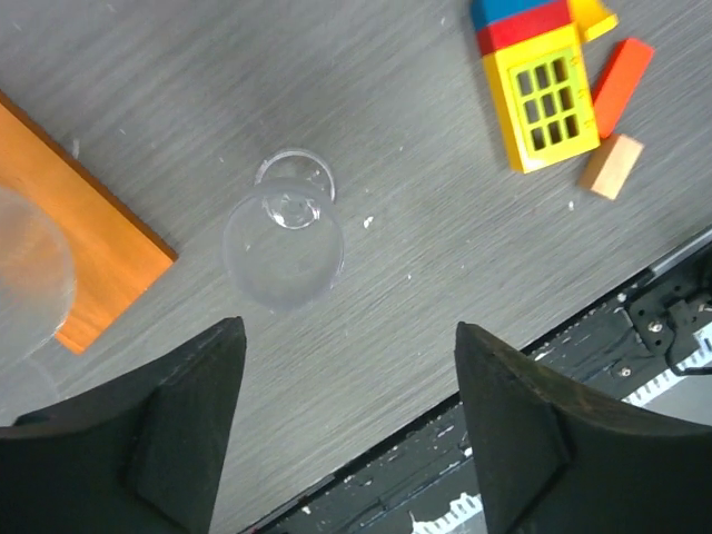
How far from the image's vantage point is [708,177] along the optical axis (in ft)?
1.431

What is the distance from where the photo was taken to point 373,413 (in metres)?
0.471

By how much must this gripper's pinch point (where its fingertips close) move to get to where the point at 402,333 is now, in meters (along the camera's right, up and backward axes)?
(0.046, -0.043, -0.301)

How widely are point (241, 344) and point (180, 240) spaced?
11.33 inches

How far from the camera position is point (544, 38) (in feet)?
1.174

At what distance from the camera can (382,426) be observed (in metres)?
0.476

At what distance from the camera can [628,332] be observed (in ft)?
1.541

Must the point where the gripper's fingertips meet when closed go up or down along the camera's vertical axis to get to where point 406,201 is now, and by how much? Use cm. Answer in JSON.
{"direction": "up", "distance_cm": 7.5}

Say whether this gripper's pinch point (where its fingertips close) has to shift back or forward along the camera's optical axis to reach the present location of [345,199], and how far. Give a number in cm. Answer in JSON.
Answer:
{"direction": "forward", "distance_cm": 26.1}

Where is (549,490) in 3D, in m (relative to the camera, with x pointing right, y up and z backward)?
(0.031, -0.036, -0.076)

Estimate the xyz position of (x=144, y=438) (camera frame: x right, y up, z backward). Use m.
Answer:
(-0.034, -0.028, -0.077)

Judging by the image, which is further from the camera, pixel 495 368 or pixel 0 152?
pixel 0 152

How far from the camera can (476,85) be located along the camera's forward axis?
1.292 ft

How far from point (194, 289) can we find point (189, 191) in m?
0.085

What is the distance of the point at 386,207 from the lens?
16.35 inches

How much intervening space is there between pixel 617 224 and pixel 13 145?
0.506 metres

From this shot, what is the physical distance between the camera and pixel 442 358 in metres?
0.462

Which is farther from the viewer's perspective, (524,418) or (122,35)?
(122,35)

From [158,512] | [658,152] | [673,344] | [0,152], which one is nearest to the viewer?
[158,512]

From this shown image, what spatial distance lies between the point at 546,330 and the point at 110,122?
42.5 centimetres

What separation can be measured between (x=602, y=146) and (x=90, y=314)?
453 mm

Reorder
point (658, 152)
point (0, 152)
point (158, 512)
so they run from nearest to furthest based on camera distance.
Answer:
point (158, 512), point (0, 152), point (658, 152)

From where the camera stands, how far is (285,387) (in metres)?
0.455

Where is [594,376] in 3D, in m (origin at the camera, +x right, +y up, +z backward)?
(0.240, -0.110, -0.480)

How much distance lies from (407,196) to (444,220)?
0.040 meters

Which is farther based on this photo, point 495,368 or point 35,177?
point 35,177

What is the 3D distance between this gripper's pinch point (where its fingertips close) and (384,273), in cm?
28.4
